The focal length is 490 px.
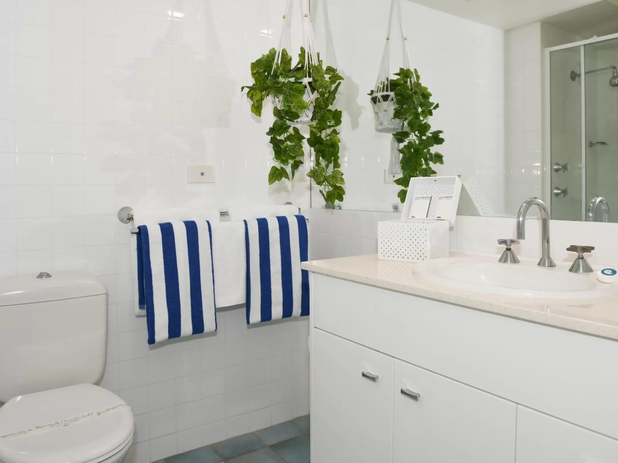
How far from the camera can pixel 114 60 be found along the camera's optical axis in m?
1.79

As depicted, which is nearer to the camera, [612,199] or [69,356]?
[612,199]

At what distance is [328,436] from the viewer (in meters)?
1.51

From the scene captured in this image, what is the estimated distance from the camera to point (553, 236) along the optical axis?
140 centimetres

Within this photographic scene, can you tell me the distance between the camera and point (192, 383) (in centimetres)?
202

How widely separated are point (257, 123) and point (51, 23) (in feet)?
2.75

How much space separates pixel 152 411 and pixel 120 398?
0.45 m

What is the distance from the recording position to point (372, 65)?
2045mm

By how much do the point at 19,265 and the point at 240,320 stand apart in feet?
2.88

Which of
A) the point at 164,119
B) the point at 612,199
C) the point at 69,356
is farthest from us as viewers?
the point at 164,119

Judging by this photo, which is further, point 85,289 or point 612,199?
point 85,289

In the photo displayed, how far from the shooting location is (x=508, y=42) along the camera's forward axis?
1.51 metres

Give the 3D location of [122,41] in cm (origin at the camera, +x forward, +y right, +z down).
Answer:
(180, -70, -71)

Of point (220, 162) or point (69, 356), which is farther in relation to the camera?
point (220, 162)

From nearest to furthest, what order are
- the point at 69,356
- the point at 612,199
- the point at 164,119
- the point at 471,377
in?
the point at 471,377, the point at 612,199, the point at 69,356, the point at 164,119

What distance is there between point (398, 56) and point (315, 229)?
84cm

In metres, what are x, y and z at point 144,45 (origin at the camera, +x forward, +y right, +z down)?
(1.85, -0.63, -0.71)

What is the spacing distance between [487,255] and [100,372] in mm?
1353

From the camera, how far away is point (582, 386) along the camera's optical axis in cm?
87

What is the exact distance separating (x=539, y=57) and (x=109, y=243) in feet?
5.18

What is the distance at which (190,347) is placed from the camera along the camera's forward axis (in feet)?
6.58

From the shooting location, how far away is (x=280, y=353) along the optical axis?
224 cm

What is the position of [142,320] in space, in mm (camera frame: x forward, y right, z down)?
(1894, -651, 348)
